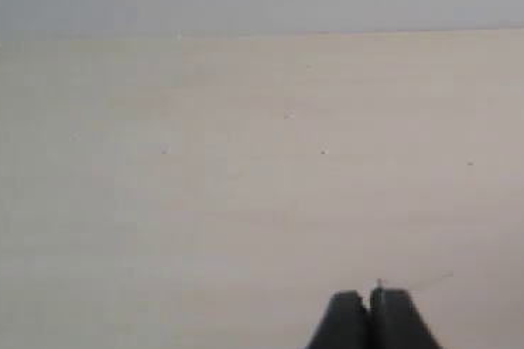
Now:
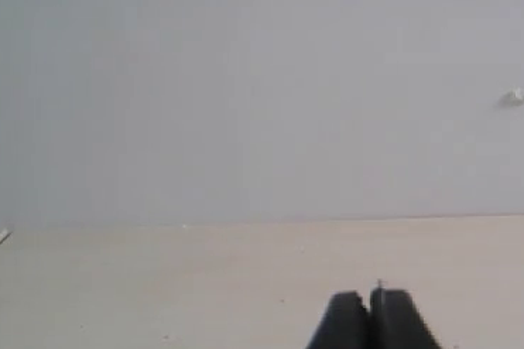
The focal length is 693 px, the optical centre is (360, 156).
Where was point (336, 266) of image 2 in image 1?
[343, 81]
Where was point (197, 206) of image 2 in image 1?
[191, 16]
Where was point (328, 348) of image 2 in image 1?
on the gripper
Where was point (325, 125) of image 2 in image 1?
out of view
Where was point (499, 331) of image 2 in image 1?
[516, 150]
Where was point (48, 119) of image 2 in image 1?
out of view
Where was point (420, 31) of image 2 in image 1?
out of view
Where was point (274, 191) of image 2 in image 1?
[275, 0]
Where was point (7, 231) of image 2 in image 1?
out of view
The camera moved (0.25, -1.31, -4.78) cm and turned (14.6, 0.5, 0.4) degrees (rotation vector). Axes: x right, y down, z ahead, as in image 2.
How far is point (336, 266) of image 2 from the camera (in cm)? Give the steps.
Same point in image 1: (343, 81)
Lens distortion: small
With the camera's turn undone = (343, 81) rotated by (-14.6, -0.5, -0.4) degrees = (337, 259)
Disparity in y = 259 - 266 = -7 px, too small to triangulate
Depth ~ 64.6 cm
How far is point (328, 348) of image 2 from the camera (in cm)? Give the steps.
Same point in image 1: it moves with the camera, so can't triangulate
Depth ~ 9.4 cm
